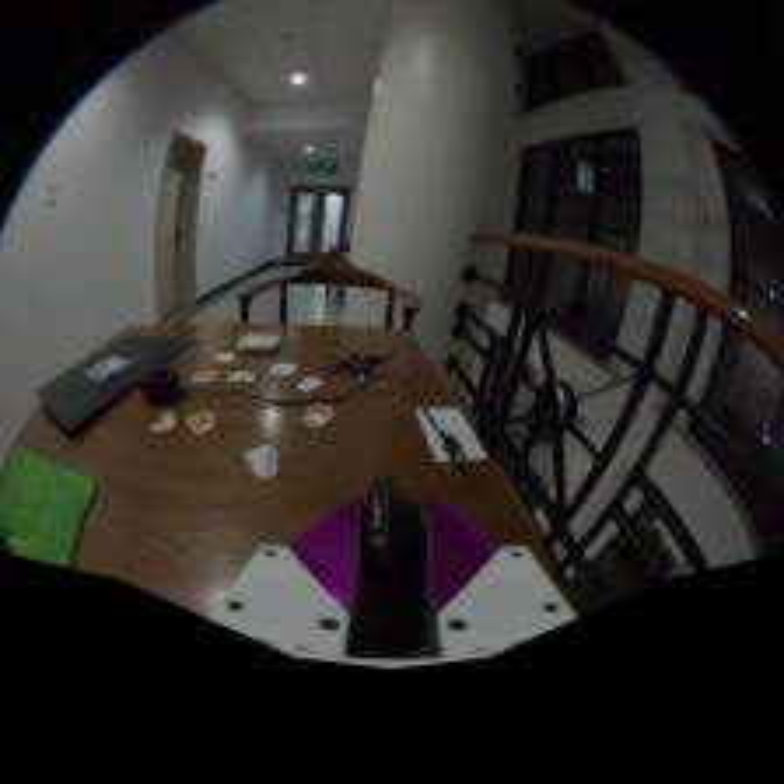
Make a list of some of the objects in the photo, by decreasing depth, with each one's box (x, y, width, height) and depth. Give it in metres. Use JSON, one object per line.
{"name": "wooden chair", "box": [238, 242, 186, 87], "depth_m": 1.171}
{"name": "white paper sheet", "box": [416, 406, 70, 56], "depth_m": 0.370}
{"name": "black box", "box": [144, 371, 38, 35], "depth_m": 0.298}
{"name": "white sticker", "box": [245, 444, 31, 36], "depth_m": 0.266}

